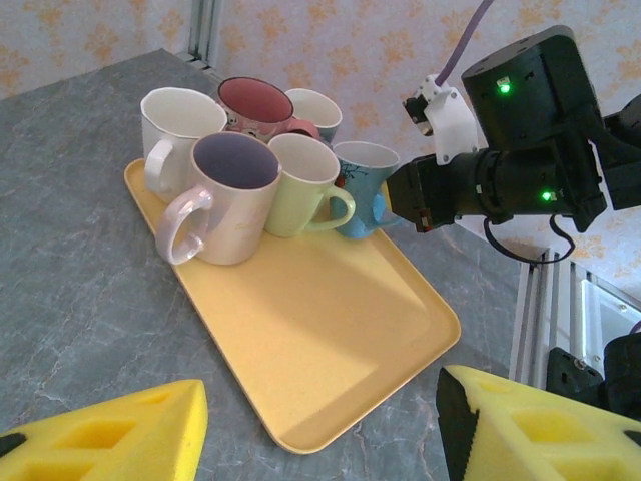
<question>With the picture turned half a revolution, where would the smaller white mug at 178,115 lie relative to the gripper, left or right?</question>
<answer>right</answer>
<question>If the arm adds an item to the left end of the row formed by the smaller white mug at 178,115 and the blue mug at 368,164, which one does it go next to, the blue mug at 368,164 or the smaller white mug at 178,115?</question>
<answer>the smaller white mug</answer>
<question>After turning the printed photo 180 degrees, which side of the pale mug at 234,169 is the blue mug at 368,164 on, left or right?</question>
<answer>left</answer>
